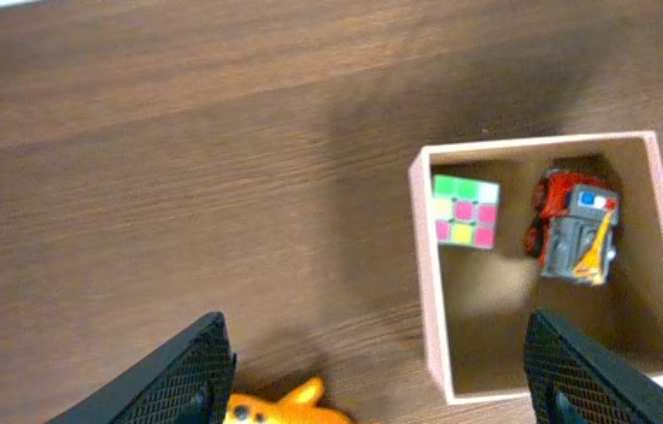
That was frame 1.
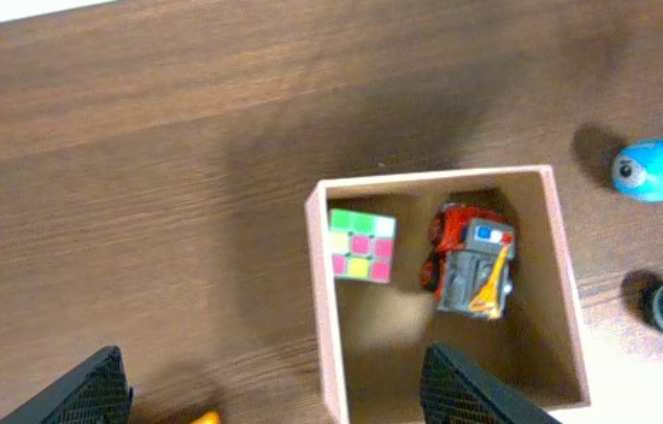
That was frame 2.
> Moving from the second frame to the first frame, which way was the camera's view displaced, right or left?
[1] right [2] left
[2] left
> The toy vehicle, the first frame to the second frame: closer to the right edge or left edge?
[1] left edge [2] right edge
[1] left edge
